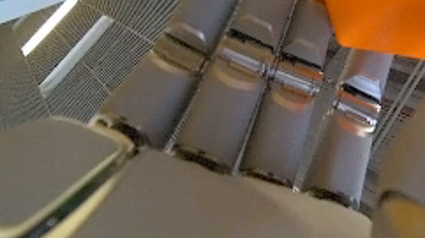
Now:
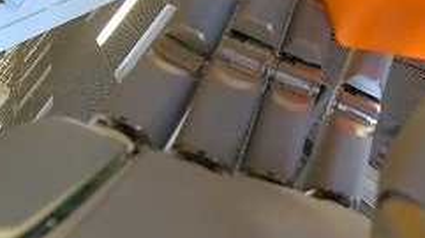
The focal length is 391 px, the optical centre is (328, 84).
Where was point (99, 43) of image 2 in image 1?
[24, 53]
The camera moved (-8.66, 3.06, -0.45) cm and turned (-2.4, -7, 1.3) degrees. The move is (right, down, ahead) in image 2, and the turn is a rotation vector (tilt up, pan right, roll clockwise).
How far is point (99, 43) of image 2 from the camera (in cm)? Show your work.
In image 1: (24, 53)
Lens distortion: small
Without the rotation = (24, 53) rotated by (2.4, 7, -1.3) degrees = (93, 45)
Disparity in x = 93 − 99 = -6 px, too small to triangulate
Estimated depth ≈ 668.5 cm
